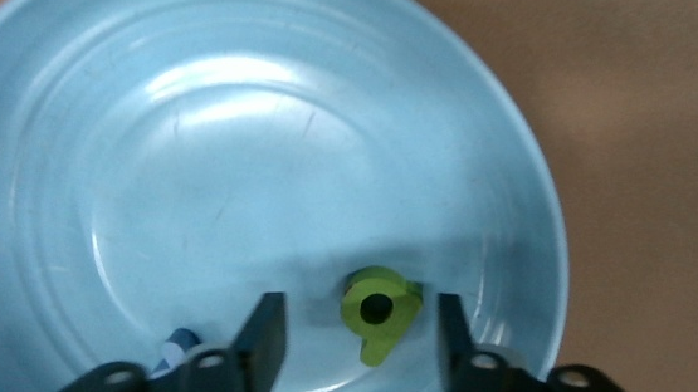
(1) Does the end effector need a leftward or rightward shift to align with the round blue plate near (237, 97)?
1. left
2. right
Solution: 1.
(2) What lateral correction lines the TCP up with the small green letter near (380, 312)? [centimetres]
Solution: Right 0.7 cm.
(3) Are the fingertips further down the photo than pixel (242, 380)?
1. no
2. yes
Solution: 1.
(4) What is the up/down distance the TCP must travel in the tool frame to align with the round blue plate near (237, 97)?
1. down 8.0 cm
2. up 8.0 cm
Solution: 2.
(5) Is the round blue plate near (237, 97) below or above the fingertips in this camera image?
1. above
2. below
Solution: 1.
